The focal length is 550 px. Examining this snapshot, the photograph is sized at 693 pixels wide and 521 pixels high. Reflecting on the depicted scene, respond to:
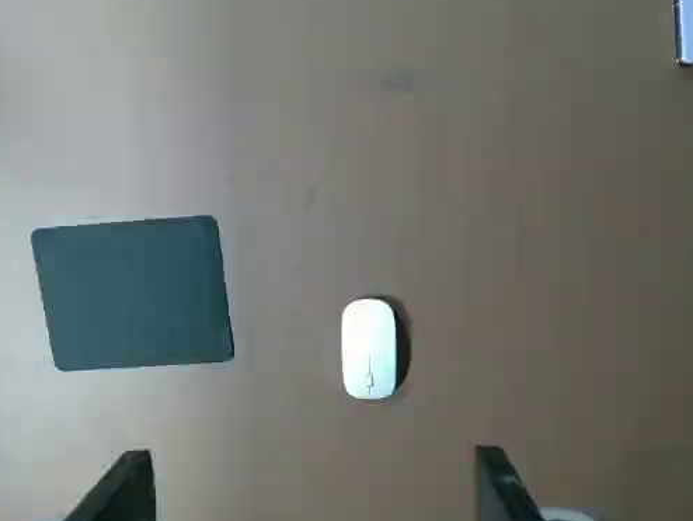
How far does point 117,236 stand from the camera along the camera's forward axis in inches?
23.00

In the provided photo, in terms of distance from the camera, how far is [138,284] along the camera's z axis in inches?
23.35

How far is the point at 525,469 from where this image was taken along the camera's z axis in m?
0.613

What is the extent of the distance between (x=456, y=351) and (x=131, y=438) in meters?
0.388

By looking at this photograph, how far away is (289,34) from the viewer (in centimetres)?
53.9

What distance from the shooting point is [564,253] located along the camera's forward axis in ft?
1.858

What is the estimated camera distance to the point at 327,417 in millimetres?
613

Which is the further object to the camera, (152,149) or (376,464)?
(376,464)

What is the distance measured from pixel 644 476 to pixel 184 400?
52.9cm

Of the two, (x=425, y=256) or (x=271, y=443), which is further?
(x=271, y=443)

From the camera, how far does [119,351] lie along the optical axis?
609mm

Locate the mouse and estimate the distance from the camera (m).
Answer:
(371,344), 0.578 m

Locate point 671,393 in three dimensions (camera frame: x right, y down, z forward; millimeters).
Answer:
(355, 146, 589)

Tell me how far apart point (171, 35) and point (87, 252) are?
245 mm

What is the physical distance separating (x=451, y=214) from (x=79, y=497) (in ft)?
1.801

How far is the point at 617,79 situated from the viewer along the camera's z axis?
1.748ft

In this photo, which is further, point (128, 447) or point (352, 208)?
point (128, 447)

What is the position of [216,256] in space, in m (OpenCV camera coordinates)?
(-0.139, -0.004, 0.584)
